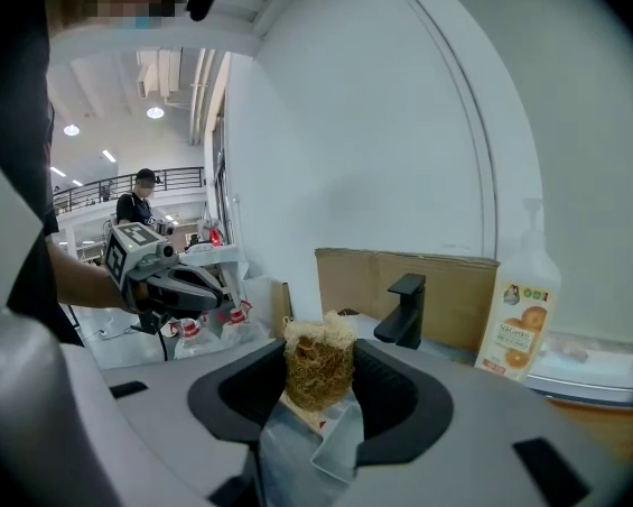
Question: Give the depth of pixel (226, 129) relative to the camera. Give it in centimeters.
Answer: roughly 194.5 centimeters

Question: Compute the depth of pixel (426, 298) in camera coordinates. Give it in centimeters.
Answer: roughly 34.8 centimeters

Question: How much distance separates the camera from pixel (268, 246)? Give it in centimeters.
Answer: roughly 117.5 centimeters

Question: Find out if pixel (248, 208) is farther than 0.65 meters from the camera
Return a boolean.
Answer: true

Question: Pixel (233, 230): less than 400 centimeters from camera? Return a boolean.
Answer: true

